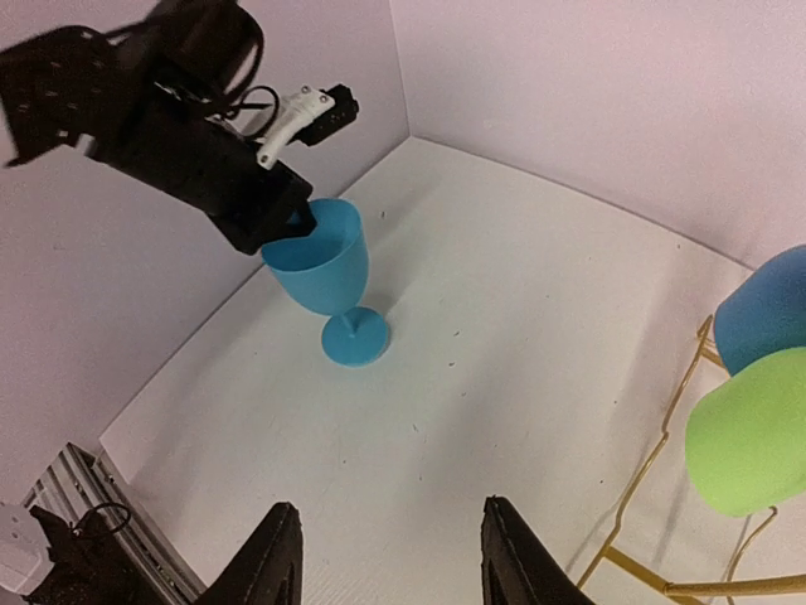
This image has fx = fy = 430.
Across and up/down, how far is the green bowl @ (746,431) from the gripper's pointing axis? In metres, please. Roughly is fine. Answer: right 0.18m; down 0.04m
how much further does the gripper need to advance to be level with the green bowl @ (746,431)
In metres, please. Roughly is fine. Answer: roughly 0.05m
